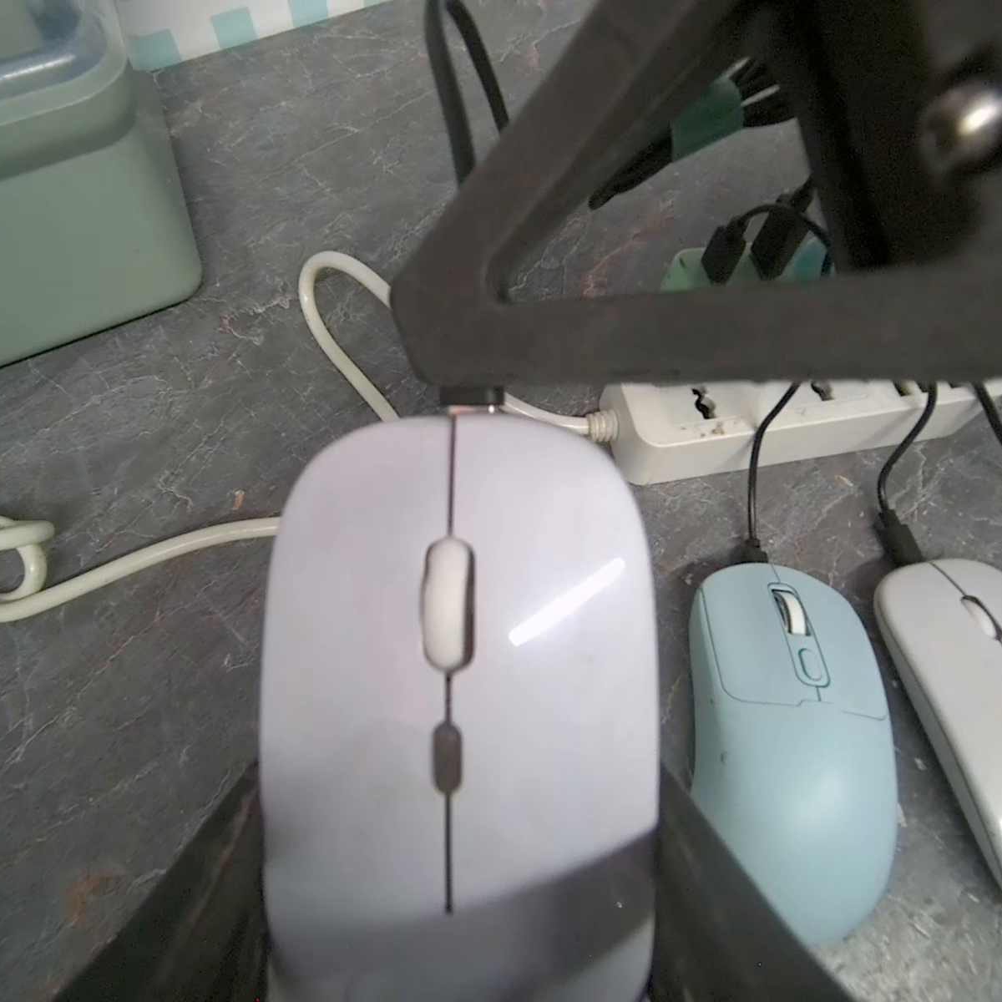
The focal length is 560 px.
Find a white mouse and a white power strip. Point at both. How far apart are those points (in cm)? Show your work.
White mouse: at (460, 736), depth ≈ 7.3 cm
White power strip: at (683, 426), depth ≈ 22.4 cm
Difference in the image plane ≈ 10.5 cm
Depth difference = 22.4 - 7.3 = 15.1 cm
Total distance = √(difference in the image plane² + depth difference²) = √(10.5² + 15.1²) = 18.4 cm
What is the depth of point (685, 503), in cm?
24.2
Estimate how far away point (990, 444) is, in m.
0.250
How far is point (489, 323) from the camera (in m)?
0.072
